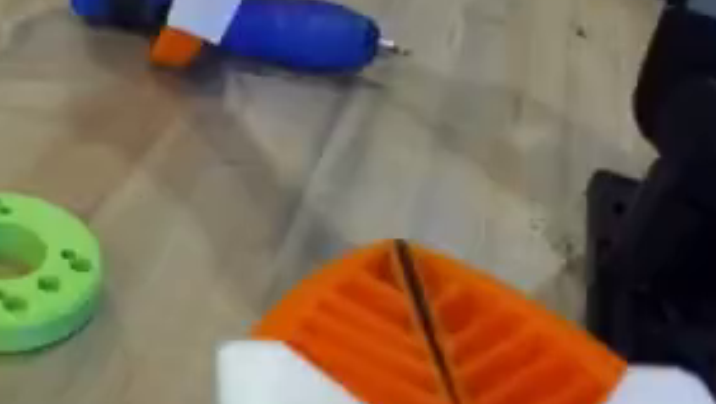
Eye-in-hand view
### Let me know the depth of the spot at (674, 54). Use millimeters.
440 mm

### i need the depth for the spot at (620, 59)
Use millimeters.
803 mm

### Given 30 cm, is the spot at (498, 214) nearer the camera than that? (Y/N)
N

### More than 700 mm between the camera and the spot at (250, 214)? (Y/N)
N

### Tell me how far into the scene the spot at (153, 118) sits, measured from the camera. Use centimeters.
54 cm

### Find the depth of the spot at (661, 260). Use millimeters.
468 mm

